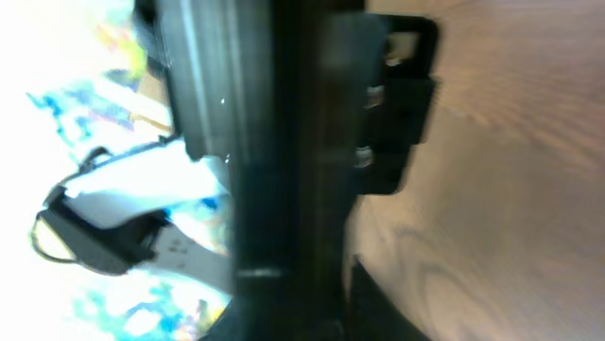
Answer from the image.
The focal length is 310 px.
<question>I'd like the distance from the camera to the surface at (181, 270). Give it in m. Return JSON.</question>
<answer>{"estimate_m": 0.389}</answer>
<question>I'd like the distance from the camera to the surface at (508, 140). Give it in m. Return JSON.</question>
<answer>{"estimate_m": 0.403}</answer>
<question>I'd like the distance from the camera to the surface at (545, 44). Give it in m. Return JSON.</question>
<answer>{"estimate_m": 0.419}</answer>
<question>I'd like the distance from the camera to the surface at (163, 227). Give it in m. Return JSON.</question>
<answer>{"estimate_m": 0.394}</answer>
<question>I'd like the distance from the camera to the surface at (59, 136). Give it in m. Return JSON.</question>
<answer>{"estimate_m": 0.897}</answer>
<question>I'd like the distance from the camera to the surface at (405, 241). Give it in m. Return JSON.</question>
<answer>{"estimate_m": 0.494}</answer>
